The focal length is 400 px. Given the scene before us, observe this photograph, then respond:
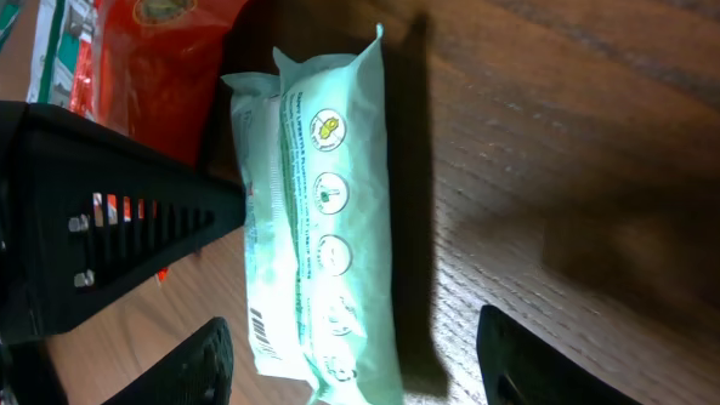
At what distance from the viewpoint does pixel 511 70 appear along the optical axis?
4.52 inches

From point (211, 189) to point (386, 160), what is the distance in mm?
70

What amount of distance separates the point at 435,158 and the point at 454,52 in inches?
1.31

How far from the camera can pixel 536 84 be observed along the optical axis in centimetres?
11.1

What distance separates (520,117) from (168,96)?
5.66 inches

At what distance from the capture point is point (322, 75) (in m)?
0.12

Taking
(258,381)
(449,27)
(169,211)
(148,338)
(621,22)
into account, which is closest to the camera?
(621,22)

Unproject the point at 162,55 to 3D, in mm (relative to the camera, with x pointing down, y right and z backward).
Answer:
(-62, -84, -162)

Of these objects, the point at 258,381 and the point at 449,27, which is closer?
the point at 449,27

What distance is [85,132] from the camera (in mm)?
130

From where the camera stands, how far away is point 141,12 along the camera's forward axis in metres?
0.17

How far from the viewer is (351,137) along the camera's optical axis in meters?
0.12

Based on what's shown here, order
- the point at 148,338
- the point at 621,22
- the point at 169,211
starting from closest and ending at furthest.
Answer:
1. the point at 621,22
2. the point at 169,211
3. the point at 148,338

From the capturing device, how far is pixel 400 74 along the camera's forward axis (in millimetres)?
135

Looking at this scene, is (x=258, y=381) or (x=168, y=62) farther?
(x=258, y=381)

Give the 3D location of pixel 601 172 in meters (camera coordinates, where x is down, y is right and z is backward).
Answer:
(-0.008, 0.063, -0.104)

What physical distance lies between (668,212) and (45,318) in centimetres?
17.9

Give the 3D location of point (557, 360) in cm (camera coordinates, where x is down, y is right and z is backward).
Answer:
(2.7, 3.4, -6.8)

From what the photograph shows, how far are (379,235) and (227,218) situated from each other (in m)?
0.07

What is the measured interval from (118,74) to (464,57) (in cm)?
14.8

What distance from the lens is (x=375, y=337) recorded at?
123 millimetres

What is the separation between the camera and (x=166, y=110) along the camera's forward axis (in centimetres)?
17.2

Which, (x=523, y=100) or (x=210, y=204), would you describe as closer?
(x=523, y=100)
